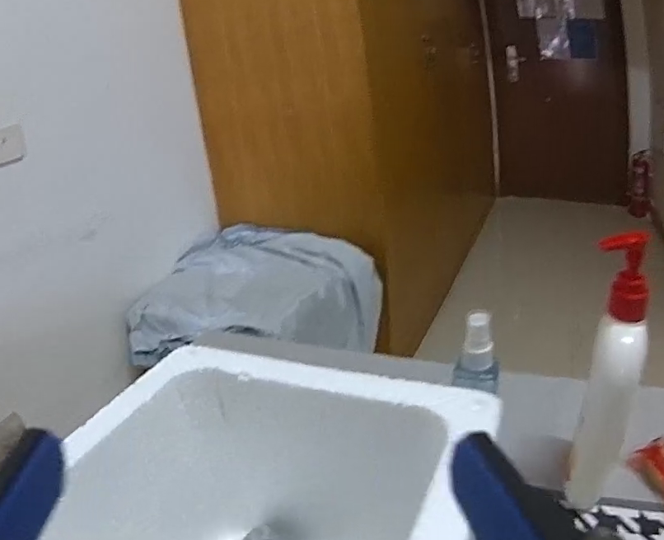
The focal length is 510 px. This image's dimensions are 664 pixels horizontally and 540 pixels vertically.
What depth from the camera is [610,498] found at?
1.048ft

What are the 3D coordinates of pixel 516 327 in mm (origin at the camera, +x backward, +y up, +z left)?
(-1993, -229, -770)

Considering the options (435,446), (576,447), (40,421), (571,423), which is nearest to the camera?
(435,446)

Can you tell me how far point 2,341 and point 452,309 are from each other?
1.762 meters

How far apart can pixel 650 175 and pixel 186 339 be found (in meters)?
3.248

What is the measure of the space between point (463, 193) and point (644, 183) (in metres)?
1.612

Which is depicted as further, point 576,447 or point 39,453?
point 576,447

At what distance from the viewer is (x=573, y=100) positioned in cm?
321.1

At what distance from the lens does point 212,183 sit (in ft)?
5.405

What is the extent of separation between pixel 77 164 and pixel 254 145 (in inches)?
22.24

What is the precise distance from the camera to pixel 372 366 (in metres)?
0.532

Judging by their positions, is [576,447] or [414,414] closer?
[414,414]

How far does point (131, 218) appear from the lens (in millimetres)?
1333

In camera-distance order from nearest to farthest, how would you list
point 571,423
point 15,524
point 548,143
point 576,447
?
point 15,524 < point 576,447 < point 571,423 < point 548,143

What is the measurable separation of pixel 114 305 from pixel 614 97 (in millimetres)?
3448

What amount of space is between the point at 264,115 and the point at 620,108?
288.6 cm

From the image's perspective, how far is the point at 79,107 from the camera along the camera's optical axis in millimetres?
1128

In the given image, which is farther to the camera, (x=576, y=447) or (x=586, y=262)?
(x=586, y=262)

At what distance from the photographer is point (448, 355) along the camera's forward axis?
186.3 cm

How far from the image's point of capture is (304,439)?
25.3 cm

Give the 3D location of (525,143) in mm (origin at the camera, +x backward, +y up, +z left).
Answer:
(-3489, 938, -1455)

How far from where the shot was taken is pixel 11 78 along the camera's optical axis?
0.937m

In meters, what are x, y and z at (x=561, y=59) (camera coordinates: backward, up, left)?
(-3.128, 1.488, -1.682)
